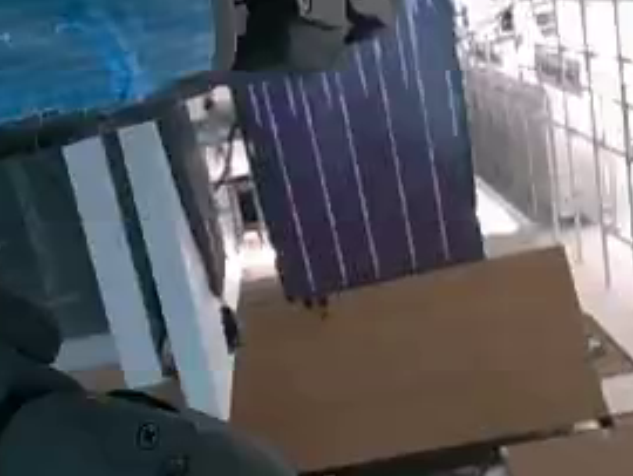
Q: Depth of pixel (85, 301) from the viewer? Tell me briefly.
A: 1.7m.
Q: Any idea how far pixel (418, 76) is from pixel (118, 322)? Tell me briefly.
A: Best guess: 0.6m.
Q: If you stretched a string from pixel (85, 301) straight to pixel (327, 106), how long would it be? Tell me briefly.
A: approx 0.6m
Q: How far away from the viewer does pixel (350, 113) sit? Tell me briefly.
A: 1.6m.
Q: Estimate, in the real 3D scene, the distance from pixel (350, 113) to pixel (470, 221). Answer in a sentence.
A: The distance is about 0.3m.
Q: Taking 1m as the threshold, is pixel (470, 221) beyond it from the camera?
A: yes
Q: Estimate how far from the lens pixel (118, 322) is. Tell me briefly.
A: Around 1.5m.
